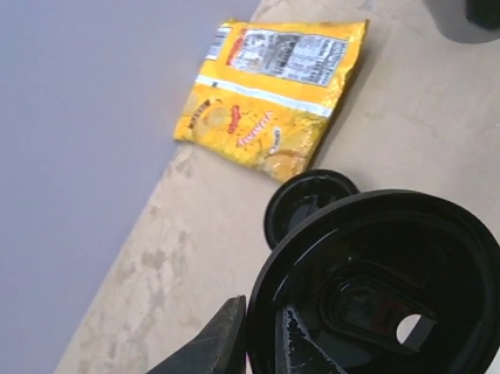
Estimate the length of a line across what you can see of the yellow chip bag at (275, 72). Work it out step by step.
Real span ≈ 16.1 cm
Edge pixels: (236, 161), (297, 23)
Span in pixels = sqrt((297 - 236)^2 + (161 - 23)^2) = 151 px
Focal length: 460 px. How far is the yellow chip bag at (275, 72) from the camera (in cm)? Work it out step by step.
Depth = focal length * real span / span in pixels = 460 * 16.1 / 151 = 49.0 cm
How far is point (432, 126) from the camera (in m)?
0.386
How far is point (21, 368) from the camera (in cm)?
60.5
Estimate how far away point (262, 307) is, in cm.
14.1
